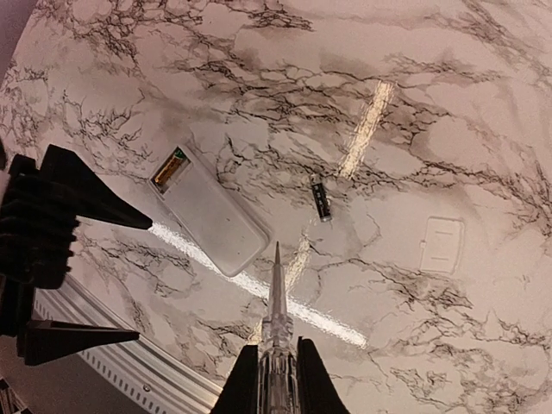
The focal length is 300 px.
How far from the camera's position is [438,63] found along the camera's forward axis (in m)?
0.225

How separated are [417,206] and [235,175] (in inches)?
6.60

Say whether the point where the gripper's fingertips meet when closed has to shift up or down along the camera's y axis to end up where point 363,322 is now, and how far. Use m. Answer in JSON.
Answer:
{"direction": "down", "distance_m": 0.058}

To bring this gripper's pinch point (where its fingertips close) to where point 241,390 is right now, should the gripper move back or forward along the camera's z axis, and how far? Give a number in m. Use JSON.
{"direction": "back", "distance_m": 0.029}

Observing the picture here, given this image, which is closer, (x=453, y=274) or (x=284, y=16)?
(x=453, y=274)

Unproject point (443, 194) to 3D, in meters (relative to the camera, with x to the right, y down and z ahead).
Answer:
(0.154, -0.009, 0.232)

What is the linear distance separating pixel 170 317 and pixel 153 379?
0.105 meters

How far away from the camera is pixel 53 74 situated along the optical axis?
13.23 inches

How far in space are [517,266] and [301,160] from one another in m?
0.240

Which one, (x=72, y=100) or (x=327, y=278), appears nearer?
(x=327, y=278)

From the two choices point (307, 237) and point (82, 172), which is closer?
point (82, 172)

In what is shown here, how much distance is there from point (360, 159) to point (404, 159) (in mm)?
39

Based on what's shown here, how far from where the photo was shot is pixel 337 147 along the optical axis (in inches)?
9.93

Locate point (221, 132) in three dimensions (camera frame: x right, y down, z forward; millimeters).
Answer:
(-46, -69, 276)

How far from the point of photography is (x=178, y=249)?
29.3 centimetres

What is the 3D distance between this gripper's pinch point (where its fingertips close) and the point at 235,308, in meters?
0.199

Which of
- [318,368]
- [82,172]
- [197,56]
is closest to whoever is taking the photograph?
[318,368]

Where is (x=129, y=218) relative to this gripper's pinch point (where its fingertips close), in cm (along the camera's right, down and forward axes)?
(-9.6, -4.2, 9.1)

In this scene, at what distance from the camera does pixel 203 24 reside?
0.276 meters

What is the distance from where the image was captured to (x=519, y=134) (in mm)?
209

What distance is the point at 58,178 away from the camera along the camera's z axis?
141mm

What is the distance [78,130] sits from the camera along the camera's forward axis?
0.323 meters

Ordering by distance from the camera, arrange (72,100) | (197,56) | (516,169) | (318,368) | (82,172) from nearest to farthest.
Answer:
1. (318,368)
2. (82,172)
3. (516,169)
4. (197,56)
5. (72,100)

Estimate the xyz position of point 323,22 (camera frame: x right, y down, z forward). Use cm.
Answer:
(5.2, -17.6, 24.7)

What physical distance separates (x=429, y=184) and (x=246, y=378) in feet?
0.754

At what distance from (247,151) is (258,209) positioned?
0.178 feet

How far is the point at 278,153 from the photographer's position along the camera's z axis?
0.265 m
